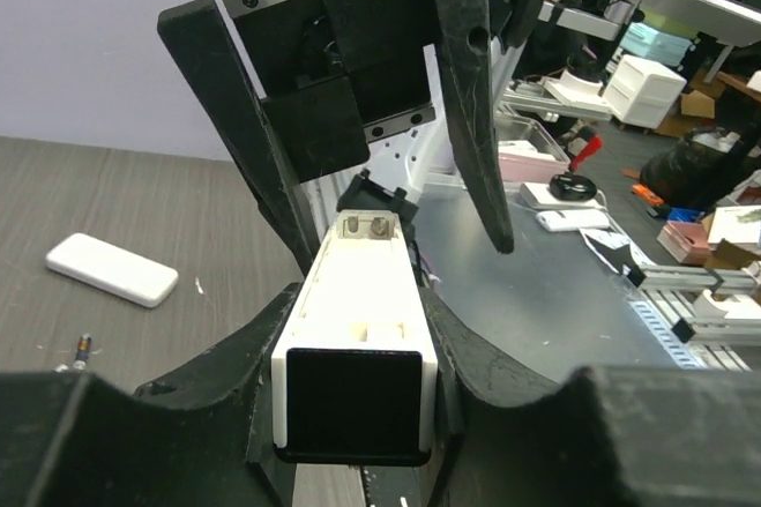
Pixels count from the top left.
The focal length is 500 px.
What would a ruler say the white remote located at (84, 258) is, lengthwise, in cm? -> 13.7 centimetres.
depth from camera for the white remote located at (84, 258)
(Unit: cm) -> 54.5 centimetres.
